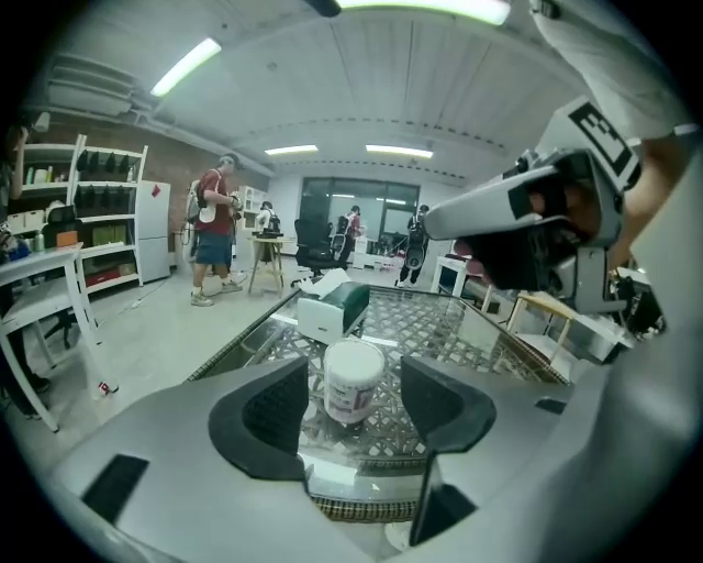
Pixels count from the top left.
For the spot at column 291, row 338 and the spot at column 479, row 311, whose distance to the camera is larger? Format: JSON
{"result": "spot at column 479, row 311"}
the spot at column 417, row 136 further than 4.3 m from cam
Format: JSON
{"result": false}
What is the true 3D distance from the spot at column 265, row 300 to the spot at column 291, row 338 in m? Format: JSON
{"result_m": 1.88}
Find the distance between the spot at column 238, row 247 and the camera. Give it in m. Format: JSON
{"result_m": 3.96}
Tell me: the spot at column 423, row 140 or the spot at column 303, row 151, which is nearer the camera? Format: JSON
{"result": "spot at column 423, row 140"}
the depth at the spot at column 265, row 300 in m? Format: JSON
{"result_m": 1.89}
